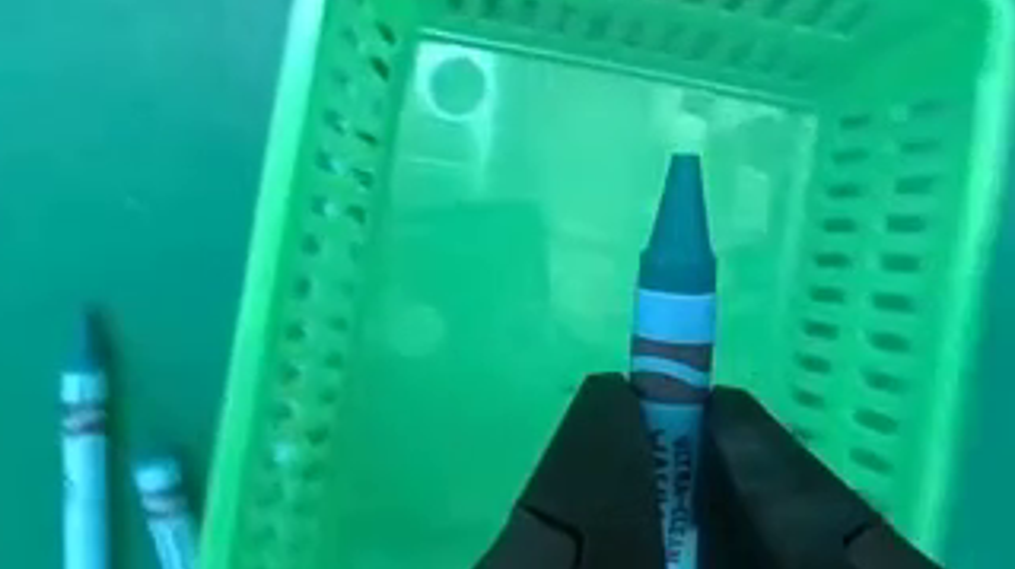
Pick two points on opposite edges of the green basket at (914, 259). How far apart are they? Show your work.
Real span: about 11.2 cm
Opposite edges: (253, 230), (972, 351)
Apparent span = sqrt((972 - 253)^2 + (351 - 230)^2) = 729 px
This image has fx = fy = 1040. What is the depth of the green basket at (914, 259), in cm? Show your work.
Depth = focal length * real span / apparent span = 1040 * 11.2 / 729 = 16.0 cm
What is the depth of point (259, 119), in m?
0.21
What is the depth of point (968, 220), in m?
0.16
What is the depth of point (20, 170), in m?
0.20
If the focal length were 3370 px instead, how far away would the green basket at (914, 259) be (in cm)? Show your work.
Depth = focal length * real span / apparent span = 3370 * 11.2 / 729 = 51.8 cm
